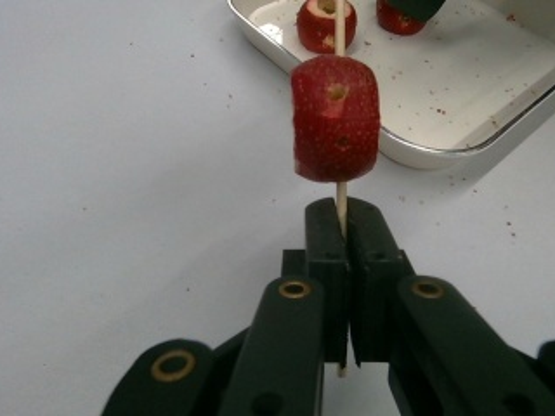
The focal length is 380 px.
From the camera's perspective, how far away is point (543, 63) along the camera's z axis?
0.188 metres

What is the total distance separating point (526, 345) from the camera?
0.115m

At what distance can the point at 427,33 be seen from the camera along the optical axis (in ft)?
0.652

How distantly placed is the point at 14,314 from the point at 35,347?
0.014 m

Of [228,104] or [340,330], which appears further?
[228,104]

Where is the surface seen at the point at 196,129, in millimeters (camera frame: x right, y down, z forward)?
(-34, -34, 163)

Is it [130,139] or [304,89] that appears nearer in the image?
[304,89]

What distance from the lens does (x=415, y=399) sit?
60 millimetres

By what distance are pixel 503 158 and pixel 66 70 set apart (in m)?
0.203

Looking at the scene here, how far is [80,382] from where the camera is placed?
0.364 feet

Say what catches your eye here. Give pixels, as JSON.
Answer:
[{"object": "skewer", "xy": [340, 191]}]

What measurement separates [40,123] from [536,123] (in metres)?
0.221

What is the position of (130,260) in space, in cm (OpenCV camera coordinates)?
(-5.0, 1.8, 13.1)

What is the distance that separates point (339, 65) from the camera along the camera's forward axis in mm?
73

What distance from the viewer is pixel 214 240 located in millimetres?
135

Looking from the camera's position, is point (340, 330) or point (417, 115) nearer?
point (340, 330)

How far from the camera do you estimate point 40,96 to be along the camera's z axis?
172 mm

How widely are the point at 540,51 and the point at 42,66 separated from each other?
9.98 inches
